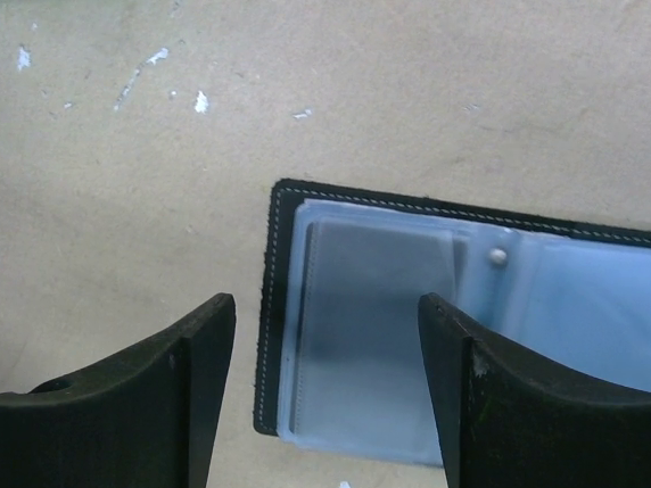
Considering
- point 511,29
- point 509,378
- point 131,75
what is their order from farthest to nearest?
point 131,75 > point 511,29 > point 509,378

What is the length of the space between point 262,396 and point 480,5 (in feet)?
0.524

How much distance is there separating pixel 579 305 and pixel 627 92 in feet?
0.225

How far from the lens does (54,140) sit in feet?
0.564

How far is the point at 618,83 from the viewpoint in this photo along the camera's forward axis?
0.134 metres

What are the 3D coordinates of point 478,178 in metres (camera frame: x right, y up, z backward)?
(0.050, 0.022, -0.147)

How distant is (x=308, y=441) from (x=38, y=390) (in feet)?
0.425

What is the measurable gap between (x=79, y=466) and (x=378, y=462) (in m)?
0.147

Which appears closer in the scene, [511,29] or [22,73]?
[511,29]

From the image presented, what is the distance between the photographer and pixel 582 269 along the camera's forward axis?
5.78 inches

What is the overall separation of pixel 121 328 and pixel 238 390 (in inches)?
2.22

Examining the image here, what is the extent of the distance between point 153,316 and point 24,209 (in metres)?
0.068

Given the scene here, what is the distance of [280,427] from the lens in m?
0.182

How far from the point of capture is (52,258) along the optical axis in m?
0.185

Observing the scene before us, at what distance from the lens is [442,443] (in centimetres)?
12.0

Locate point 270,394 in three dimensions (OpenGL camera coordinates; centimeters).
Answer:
(-2.2, -6.1, -17.9)

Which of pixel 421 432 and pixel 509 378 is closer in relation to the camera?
pixel 509 378

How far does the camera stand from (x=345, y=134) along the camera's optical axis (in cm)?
15.2

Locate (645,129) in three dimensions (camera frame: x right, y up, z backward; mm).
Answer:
(98, 35, -135)

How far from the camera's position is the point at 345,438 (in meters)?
0.176

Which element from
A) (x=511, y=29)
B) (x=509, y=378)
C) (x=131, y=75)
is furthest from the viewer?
(x=131, y=75)

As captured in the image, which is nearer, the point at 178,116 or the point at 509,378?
the point at 509,378

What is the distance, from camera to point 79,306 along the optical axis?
18.9cm
